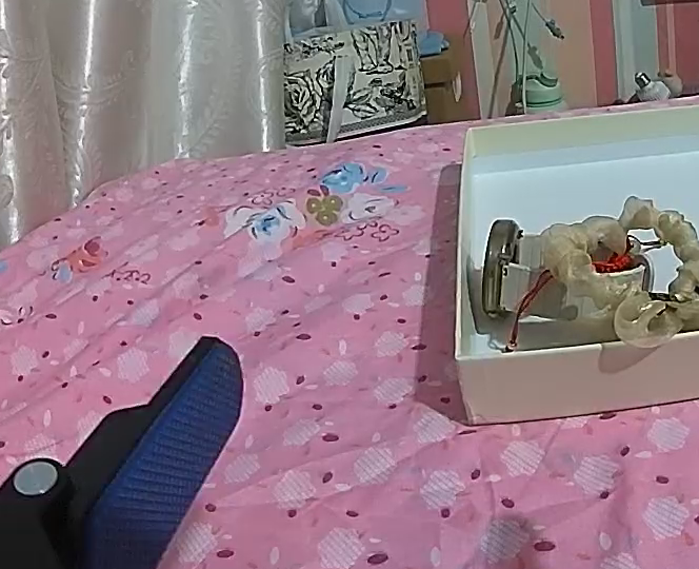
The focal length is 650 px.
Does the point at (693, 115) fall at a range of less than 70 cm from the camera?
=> yes
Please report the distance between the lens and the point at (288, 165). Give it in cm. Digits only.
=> 51
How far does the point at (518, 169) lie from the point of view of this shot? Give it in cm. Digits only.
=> 42
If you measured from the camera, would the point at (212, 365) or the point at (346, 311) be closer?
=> point at (212, 365)
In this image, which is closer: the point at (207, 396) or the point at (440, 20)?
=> point at (207, 396)
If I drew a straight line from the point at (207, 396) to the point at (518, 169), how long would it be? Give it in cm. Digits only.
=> 36
